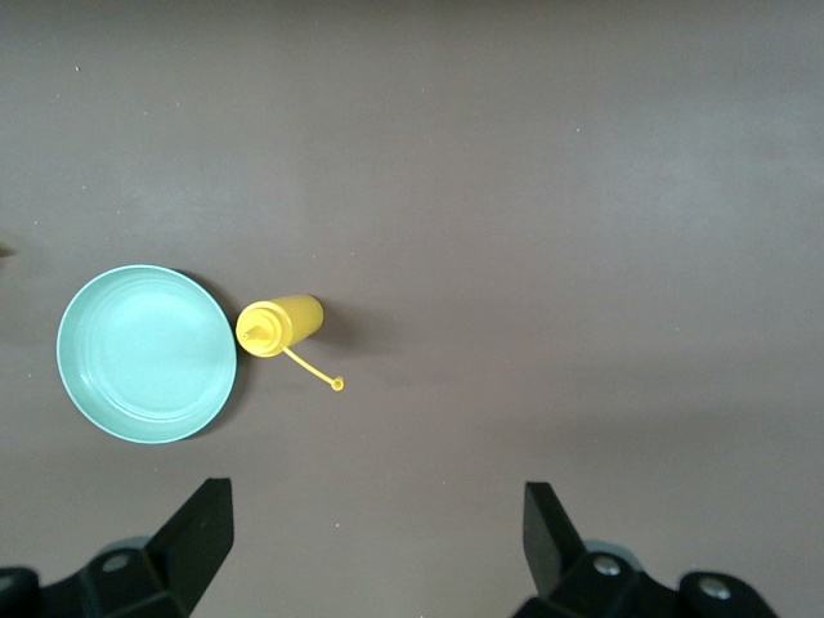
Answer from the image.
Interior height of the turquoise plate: 1.9 cm
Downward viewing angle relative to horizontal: 84 degrees
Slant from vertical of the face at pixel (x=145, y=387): 88 degrees
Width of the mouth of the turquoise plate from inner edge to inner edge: 18.7 cm
